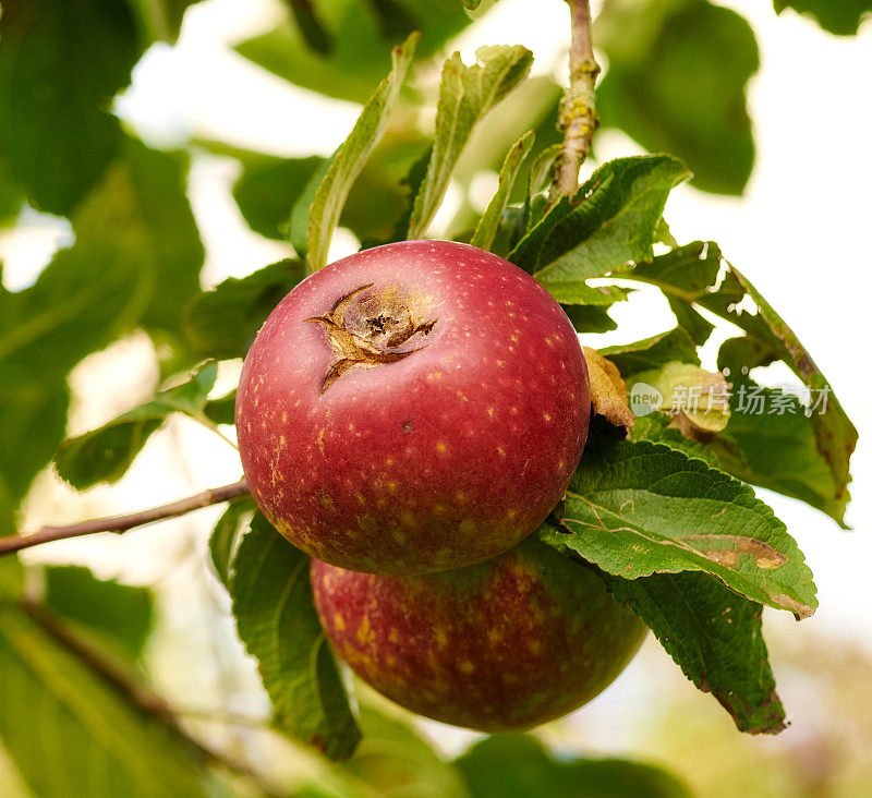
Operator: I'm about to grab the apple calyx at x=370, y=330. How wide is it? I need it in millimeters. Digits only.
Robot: 22
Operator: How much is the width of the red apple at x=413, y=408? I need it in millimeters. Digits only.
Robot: 71
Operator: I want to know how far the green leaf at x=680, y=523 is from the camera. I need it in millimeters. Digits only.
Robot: 272
